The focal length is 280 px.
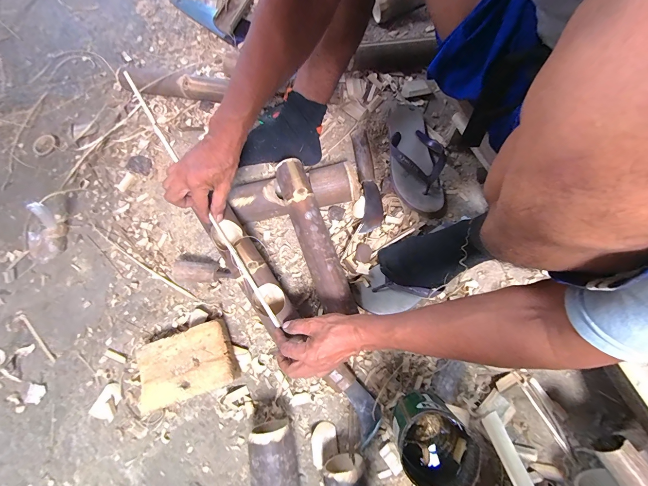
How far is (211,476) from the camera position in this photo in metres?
0.469

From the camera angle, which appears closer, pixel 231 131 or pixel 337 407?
pixel 231 131

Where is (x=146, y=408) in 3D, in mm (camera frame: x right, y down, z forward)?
(-299, 279, 465)

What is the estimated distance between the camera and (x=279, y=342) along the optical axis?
0.428m

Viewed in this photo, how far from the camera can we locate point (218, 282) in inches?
22.09

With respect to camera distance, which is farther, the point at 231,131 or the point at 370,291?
the point at 370,291

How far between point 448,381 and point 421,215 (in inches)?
12.49

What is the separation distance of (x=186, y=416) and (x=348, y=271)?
0.391m

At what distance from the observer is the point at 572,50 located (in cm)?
11.1

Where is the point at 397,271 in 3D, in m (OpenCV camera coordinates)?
(0.140, 0.055, 0.524)

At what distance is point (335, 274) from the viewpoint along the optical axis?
49.2 centimetres

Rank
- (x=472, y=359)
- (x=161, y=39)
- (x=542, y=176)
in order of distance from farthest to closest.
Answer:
(x=161, y=39)
(x=472, y=359)
(x=542, y=176)

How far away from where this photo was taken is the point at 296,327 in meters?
0.434

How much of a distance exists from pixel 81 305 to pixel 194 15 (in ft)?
2.698

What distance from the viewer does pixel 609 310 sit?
189mm

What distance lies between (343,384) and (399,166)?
44.4 cm

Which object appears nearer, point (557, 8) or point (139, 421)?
point (557, 8)

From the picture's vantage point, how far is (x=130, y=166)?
0.640m

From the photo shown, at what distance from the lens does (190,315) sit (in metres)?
0.543

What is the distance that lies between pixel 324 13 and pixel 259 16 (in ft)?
0.263

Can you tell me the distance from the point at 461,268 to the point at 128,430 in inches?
26.02

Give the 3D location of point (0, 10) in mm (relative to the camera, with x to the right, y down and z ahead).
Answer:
(-948, -683, 812)

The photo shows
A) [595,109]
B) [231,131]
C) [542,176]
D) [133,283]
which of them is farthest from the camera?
[133,283]
